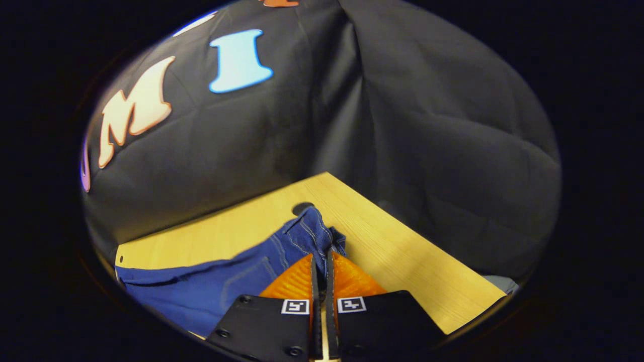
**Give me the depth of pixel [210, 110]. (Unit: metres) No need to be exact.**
0.29 m.

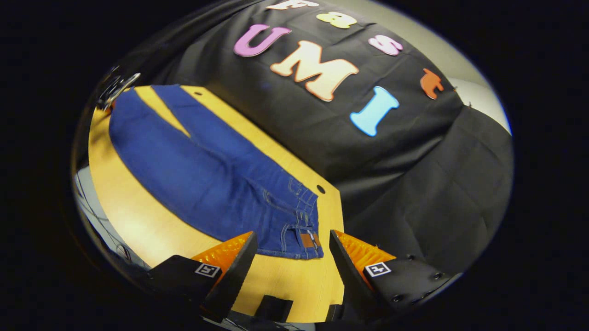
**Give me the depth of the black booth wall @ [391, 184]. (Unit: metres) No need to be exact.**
0.81 m.

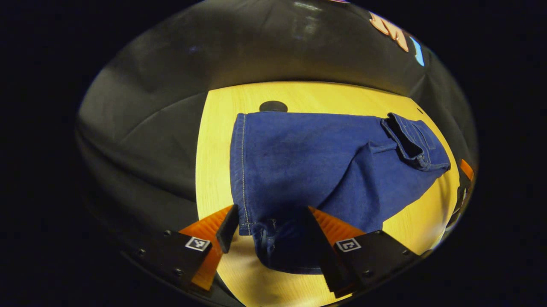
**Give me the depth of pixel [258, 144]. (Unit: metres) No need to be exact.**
0.20 m.

